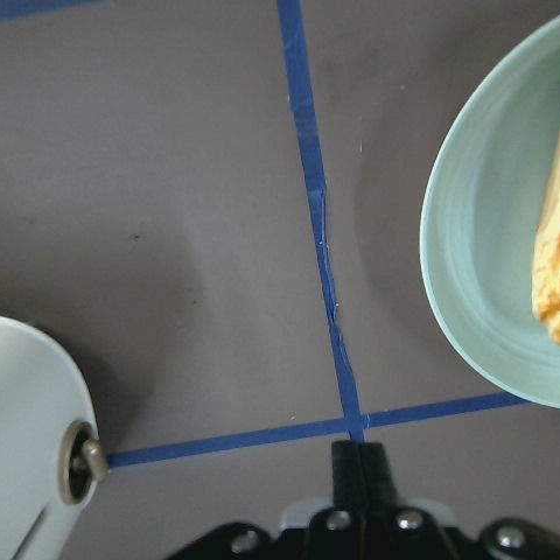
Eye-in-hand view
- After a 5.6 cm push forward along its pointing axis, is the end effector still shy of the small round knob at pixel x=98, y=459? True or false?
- True
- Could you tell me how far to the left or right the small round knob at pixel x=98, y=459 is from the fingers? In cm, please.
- 11.6 cm to the left
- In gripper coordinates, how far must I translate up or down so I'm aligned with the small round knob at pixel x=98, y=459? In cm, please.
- 3.8 cm down
